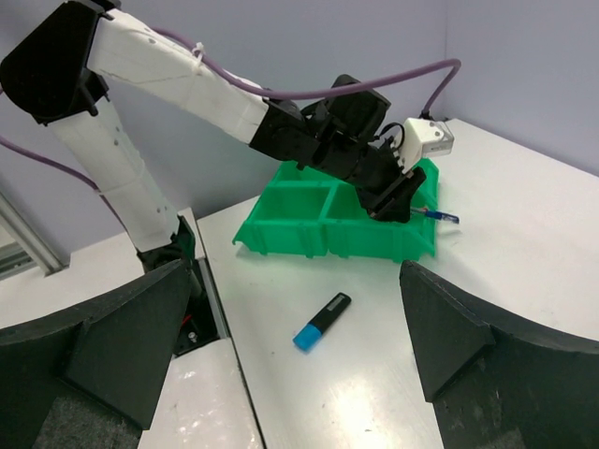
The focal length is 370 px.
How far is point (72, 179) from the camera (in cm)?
71.4
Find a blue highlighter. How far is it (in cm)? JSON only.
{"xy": [314, 329], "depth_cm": 50.0}
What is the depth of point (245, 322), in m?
0.552
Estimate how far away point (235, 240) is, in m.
0.666
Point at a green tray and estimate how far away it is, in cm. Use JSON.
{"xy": [298, 203], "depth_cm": 70.4}
